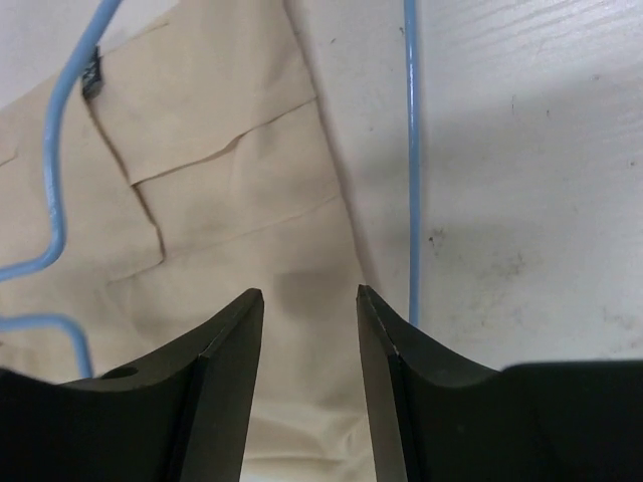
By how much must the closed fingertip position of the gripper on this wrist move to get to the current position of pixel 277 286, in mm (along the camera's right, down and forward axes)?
(-16, 1, 37)

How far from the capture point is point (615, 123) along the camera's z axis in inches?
4.73

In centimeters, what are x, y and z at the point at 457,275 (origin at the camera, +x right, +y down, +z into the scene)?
(5.6, 1.3, 16.4)

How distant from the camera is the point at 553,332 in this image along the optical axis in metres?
0.153

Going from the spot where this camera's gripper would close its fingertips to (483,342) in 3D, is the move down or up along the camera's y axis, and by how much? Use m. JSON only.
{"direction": "down", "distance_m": 0.023}

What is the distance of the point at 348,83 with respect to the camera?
6.21 inches

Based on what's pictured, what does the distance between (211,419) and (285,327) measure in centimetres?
11.0

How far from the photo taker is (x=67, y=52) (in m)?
0.237

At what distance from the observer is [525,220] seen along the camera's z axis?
143 millimetres

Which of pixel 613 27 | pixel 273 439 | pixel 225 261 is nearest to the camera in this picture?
pixel 613 27

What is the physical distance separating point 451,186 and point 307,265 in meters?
0.070

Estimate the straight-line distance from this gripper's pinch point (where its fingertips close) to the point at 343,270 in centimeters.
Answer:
3.2

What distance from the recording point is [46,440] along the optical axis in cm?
3.8

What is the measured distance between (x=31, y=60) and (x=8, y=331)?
20.7 cm

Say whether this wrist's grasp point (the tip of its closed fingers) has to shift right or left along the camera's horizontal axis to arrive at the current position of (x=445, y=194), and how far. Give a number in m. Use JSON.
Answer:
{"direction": "right", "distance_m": 0.053}

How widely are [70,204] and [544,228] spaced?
244 mm

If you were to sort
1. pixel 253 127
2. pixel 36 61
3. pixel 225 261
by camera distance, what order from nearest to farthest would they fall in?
pixel 253 127 < pixel 225 261 < pixel 36 61

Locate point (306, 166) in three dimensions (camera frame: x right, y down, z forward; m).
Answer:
(-0.007, -0.033, 0.168)

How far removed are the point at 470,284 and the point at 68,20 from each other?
261mm

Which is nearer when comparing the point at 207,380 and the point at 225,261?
the point at 207,380

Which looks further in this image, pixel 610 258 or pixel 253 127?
pixel 253 127

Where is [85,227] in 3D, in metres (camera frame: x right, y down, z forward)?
(-0.140, -0.010, 0.232)

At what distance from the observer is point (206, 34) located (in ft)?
0.547

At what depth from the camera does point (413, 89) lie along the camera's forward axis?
5.75 inches

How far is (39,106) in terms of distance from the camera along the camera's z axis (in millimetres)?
214

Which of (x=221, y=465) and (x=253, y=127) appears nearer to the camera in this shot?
(x=221, y=465)

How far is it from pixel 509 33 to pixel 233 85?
0.347 ft
